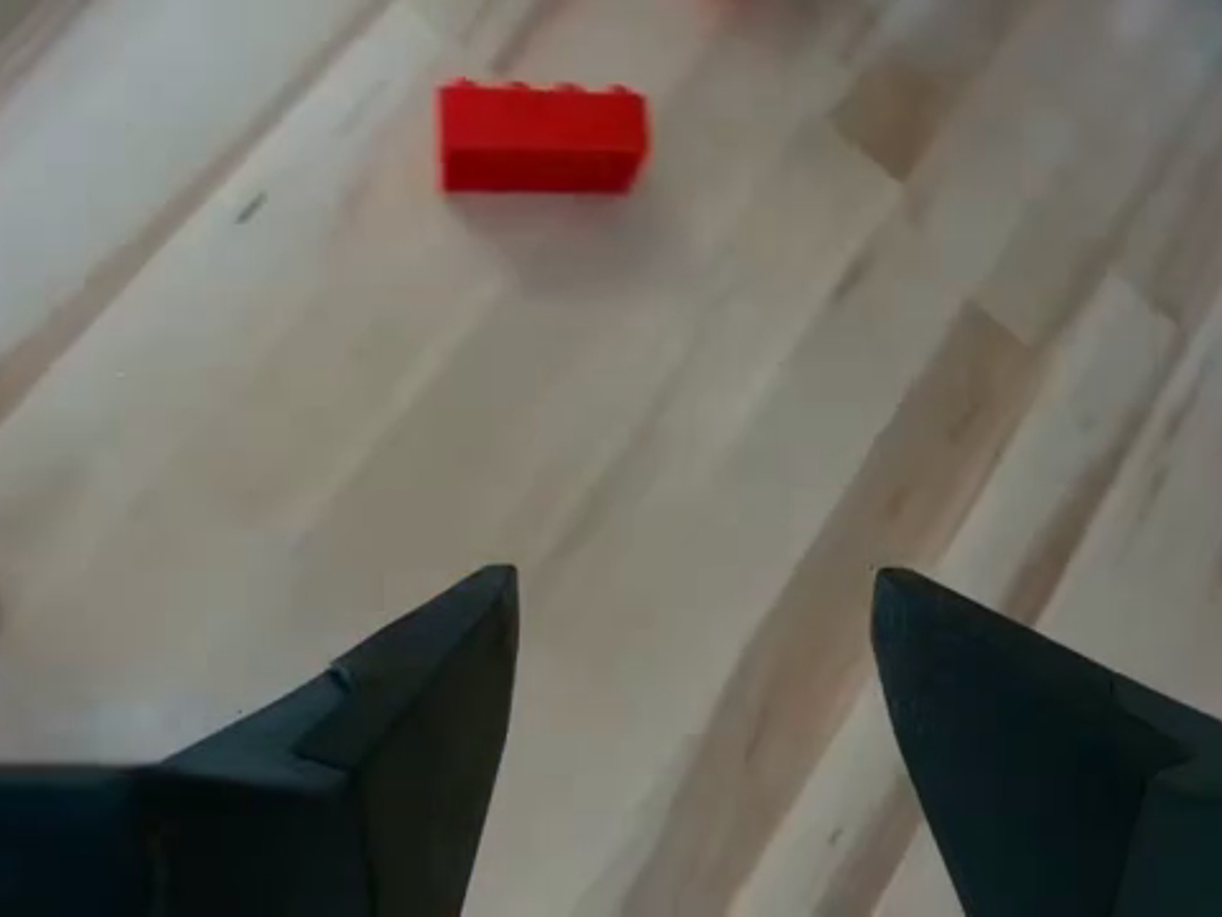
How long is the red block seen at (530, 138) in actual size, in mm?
62 mm
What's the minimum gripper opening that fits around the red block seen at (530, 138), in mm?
30 mm
